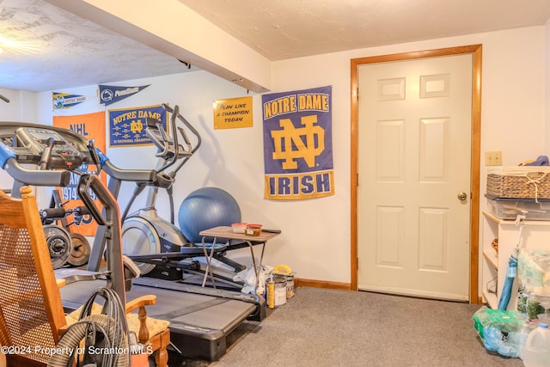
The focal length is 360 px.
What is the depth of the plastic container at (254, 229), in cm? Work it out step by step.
Edge pixels: (244, 230), (262, 230)
True size ≈ 14.4 cm
Size in pixels = 262 − 244 = 18 px
Depth = focal length × true size / size in pixels = 360 × 14.4 / 18 = 288.0 cm
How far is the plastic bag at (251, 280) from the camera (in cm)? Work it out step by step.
Edge pixels: (233, 277), (270, 277)
True size ≈ 33.1 cm
Size in pixels = 270 − 233 = 37 px
Depth = focal length × true size / size in pixels = 360 × 33.1 / 37 = 322.1 cm
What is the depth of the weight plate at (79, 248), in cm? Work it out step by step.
Edge pixels: (80, 234), (77, 267)
True size ≈ 36.3 cm
Size in pixels = √((80 − 77)² + (267 − 234)²) = 33 px
Depth = focal length × true size / size in pixels = 360 × 36.3 / 33 = 396.0 cm
